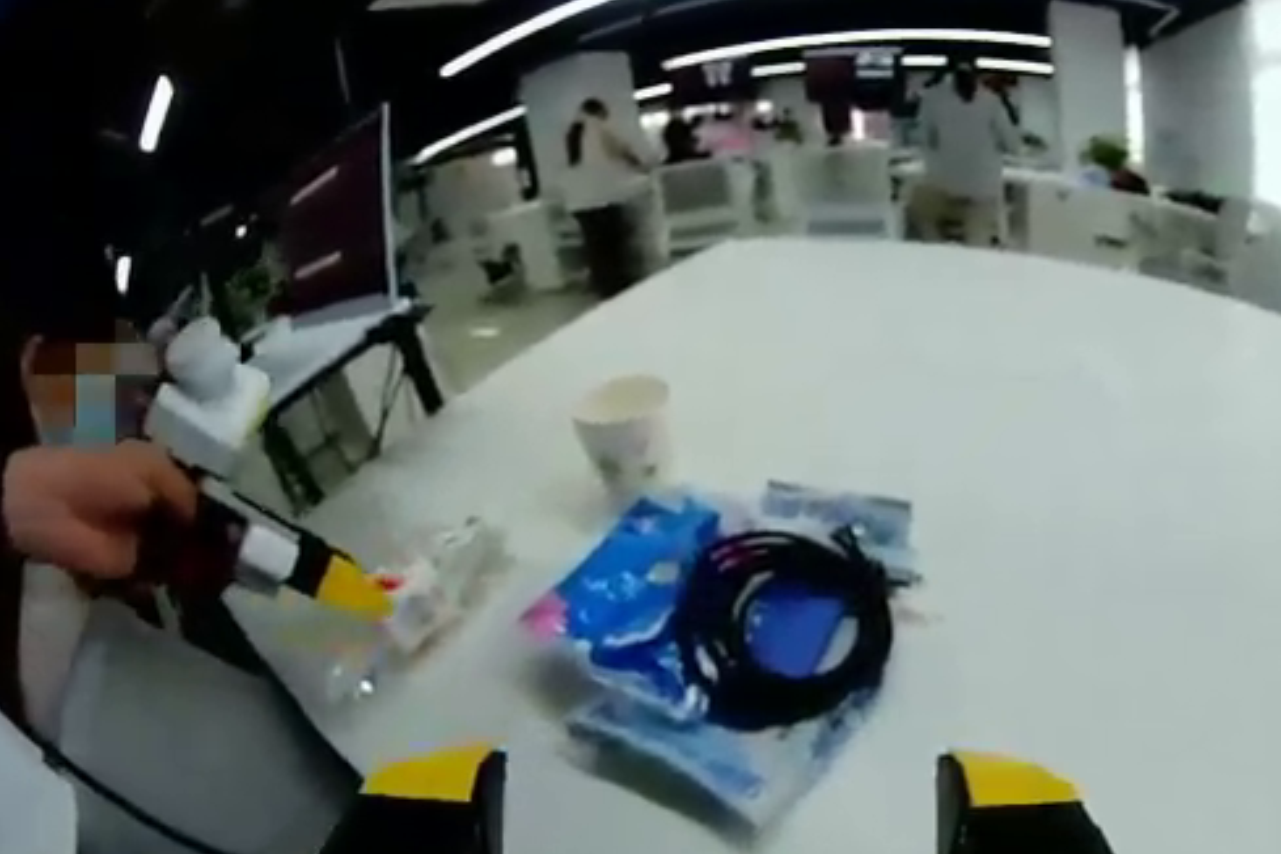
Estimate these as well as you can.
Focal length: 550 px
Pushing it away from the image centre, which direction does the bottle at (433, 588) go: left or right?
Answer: left
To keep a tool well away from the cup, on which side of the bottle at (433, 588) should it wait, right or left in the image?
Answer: left
